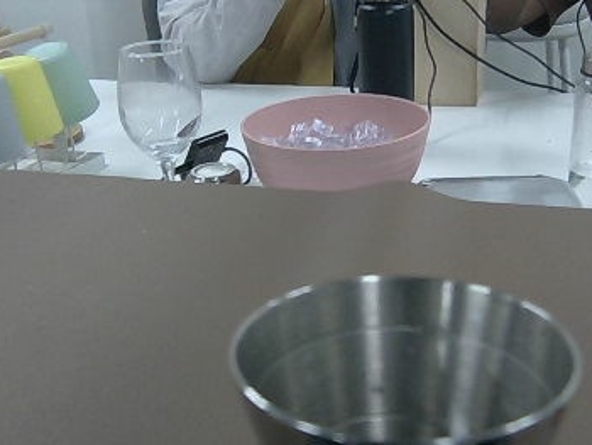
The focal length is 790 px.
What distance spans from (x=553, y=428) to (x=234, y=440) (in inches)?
7.54

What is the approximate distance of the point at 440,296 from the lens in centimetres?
22.6

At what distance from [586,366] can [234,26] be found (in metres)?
1.007

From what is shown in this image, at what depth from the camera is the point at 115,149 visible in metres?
1.056

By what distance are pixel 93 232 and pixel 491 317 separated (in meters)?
0.407

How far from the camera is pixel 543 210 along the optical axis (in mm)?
551

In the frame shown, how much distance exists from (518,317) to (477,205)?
0.363m

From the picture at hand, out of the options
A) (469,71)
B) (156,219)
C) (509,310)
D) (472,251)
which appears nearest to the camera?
(509,310)

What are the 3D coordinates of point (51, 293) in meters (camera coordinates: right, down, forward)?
(-0.149, 0.043, 0.492)

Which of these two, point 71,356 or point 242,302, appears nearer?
point 71,356

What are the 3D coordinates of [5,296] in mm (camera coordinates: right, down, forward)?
(-177, 45, 494)

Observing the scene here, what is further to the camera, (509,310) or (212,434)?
(212,434)

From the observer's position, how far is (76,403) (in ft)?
1.280

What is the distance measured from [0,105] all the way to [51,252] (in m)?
0.326

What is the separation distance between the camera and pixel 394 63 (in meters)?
0.945

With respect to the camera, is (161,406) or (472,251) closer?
(161,406)

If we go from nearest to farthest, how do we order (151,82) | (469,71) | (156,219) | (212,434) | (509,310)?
(509,310) → (212,434) → (156,219) → (151,82) → (469,71)

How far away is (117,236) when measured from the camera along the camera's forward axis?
563 millimetres

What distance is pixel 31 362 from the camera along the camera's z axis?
42.4 centimetres

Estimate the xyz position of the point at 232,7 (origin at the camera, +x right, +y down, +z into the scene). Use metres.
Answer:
(-0.103, -0.349, 1.265)

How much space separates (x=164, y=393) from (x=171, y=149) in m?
0.382

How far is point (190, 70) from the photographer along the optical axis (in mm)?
728

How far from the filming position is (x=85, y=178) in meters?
0.677
